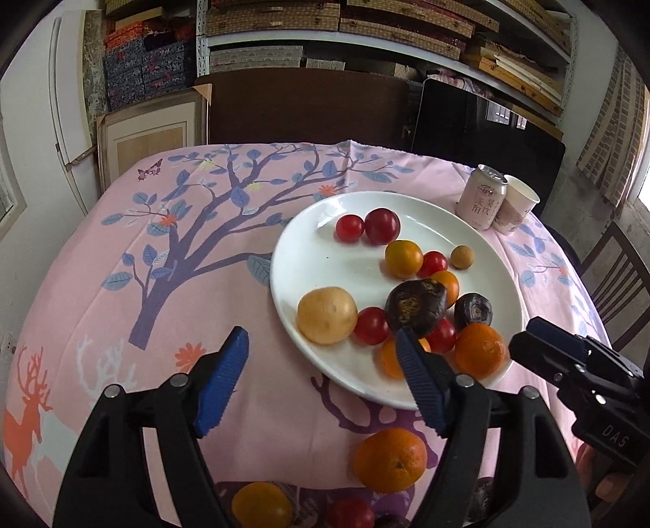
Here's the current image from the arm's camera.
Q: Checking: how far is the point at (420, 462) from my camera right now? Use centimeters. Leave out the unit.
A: 10.8
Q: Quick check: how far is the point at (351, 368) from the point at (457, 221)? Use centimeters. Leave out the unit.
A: 23.1
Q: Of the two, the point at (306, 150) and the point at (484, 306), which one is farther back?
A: point at (306, 150)
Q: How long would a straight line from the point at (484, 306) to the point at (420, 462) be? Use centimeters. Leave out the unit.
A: 15.1
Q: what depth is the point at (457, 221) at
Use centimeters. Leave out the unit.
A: 28.5
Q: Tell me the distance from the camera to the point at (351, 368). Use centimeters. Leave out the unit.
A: 17.3
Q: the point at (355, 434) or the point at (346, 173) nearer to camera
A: point at (355, 434)
